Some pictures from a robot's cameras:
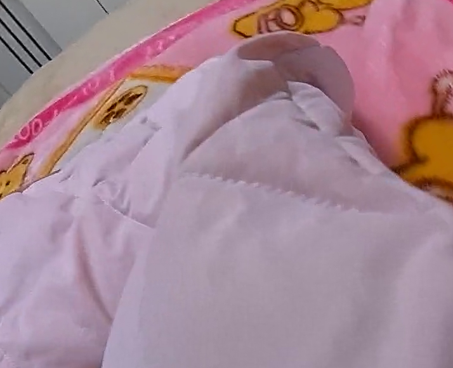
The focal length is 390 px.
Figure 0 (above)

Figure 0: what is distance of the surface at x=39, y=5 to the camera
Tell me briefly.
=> Roughly 86.8 in.
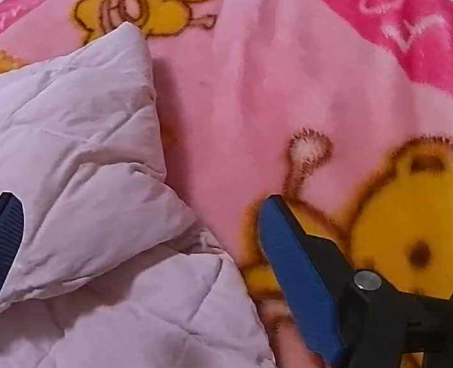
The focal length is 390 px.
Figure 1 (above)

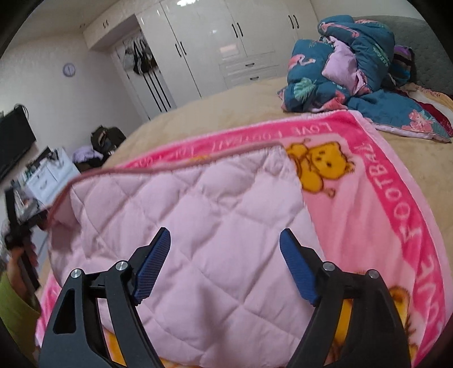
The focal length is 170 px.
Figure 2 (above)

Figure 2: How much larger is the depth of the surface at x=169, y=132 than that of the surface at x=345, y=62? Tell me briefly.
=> The surface at x=169, y=132 sits 18.3 in further back.
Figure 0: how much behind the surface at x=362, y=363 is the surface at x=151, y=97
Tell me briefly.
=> That's about 16.8 in.
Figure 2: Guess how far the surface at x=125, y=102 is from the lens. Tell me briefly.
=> The camera is 100.7 in from the surface at x=125, y=102.
